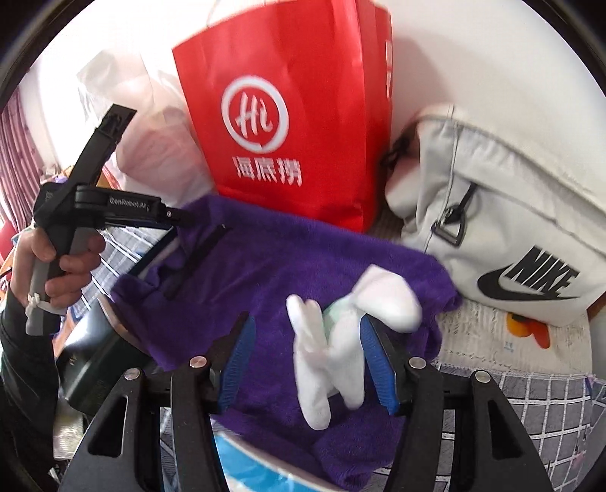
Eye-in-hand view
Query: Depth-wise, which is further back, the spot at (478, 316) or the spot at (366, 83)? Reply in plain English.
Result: That's the spot at (478, 316).
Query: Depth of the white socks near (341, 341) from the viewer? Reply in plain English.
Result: 14.3 cm.
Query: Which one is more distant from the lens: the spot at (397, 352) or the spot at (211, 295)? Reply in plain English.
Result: The farther one is the spot at (211, 295).
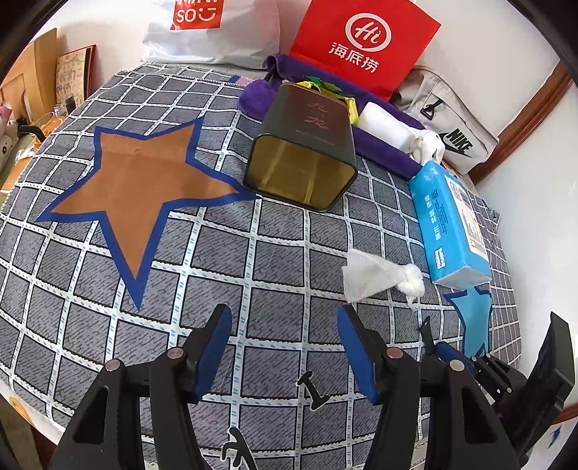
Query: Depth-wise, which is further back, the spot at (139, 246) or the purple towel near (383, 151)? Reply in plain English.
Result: That's the purple towel near (383, 151).
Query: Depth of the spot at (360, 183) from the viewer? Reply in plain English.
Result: 25.1 cm.
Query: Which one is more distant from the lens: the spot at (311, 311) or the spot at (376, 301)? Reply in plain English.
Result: The farther one is the spot at (376, 301).
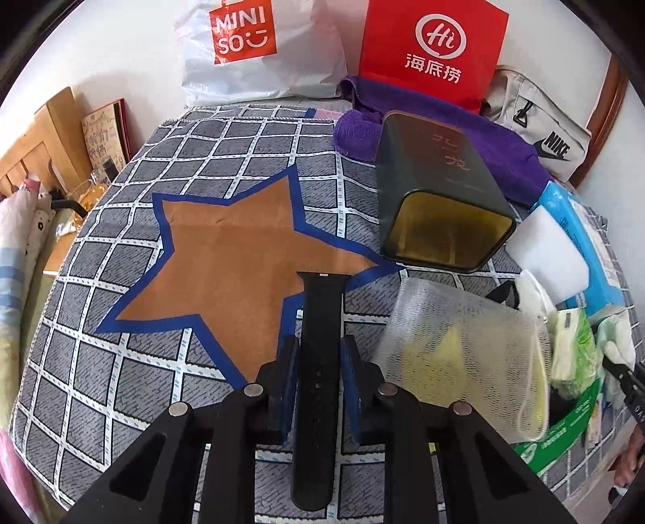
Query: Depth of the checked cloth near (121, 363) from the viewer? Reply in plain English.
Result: 10.6 cm.
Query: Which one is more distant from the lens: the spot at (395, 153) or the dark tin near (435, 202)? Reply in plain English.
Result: The farther one is the spot at (395, 153).
